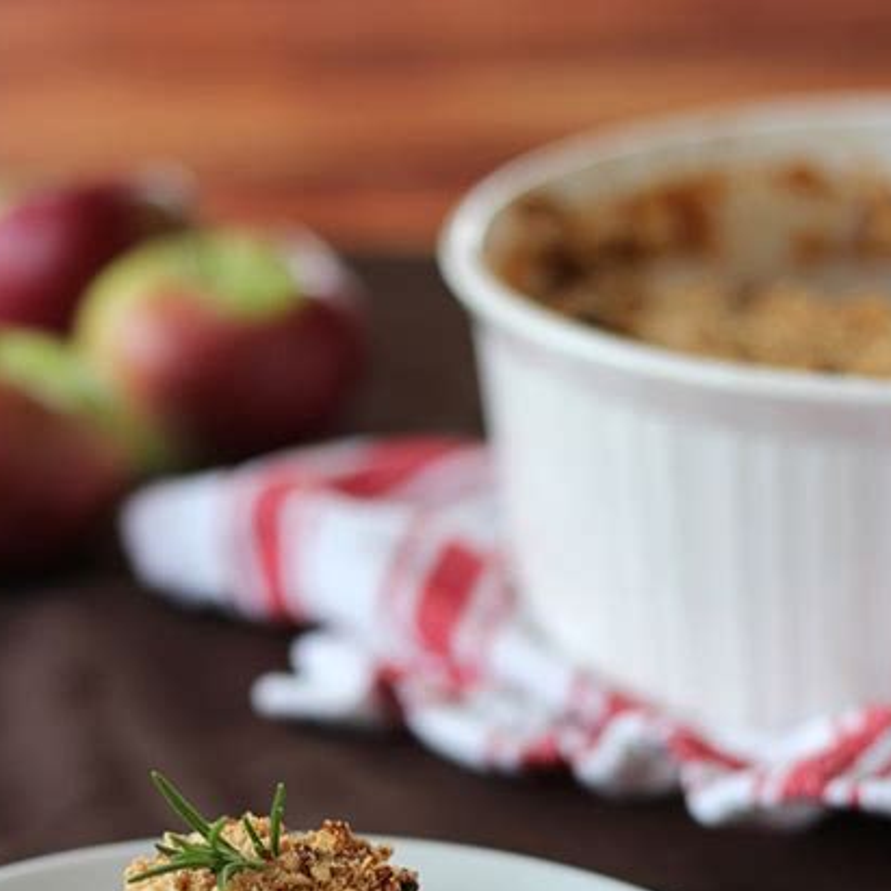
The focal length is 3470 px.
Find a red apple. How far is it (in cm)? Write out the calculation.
Location: (228, 337)
Edge pixels: (79, 319), (363, 354)
Apparent size = √((363 − 79)² + (354 − 319)²) = 286 px
Actual size ≈ 8.0 cm
Depth = focal length × actual size / apparent size = 3470 × 8.0 / 286 = 97.1 cm
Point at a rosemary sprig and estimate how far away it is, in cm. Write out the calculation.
Location: (213, 840)
Edge pixels: (157, 844), (280, 837)
Apparent size = √((280 − 157)² + (844 − 837)²) = 123 px
Actual size ≈ 2.0 cm
Depth = focal length × actual size / apparent size = 3470 × 2.0 / 123 = 56.4 cm
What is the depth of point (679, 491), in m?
0.767
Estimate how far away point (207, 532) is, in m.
0.870
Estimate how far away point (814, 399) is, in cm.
73.0
